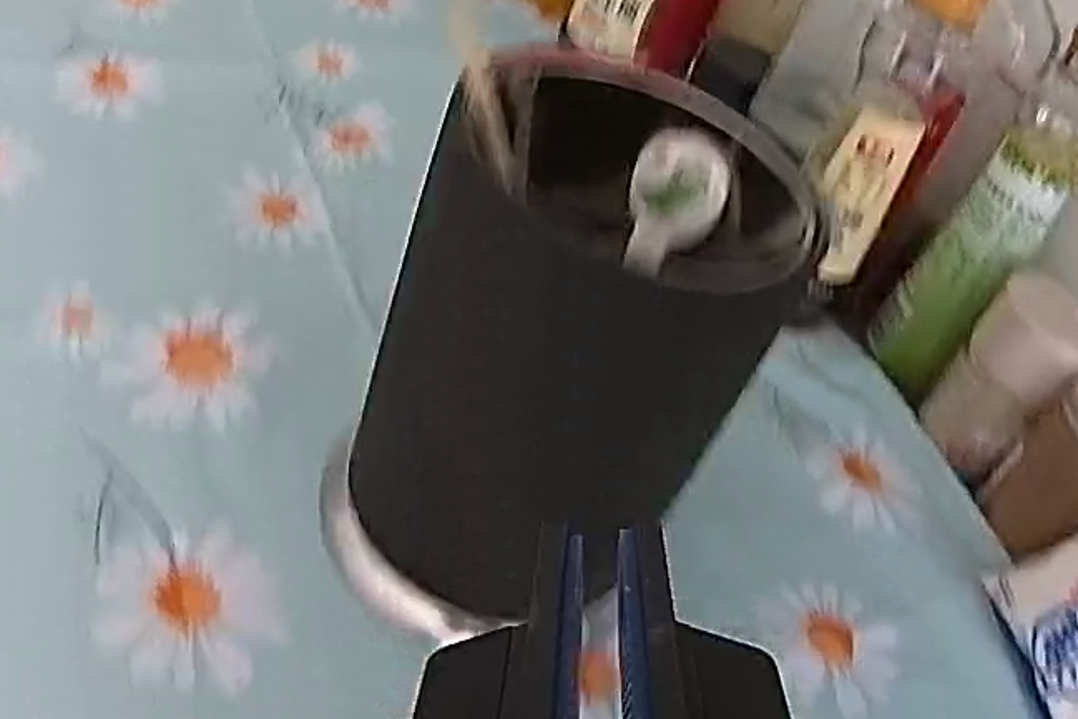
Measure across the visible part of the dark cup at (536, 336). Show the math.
Physical size: about 9.7 cm
Opposite edges: (394, 296), (741, 394)
Size in the image = sqrt((741 - 394)^2 + (394 - 296)^2) = 361 px
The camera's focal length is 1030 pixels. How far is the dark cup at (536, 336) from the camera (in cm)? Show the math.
Distance = focal length * physical size / size in the image = 1030 * 9.7 / 361 = 27.7 cm
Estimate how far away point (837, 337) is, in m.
0.521
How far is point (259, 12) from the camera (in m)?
0.584
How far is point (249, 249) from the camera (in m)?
0.428
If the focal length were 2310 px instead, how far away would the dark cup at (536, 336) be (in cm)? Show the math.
Distance = focal length * physical size / size in the image = 2310 * 9.7 / 361 = 62.1 cm
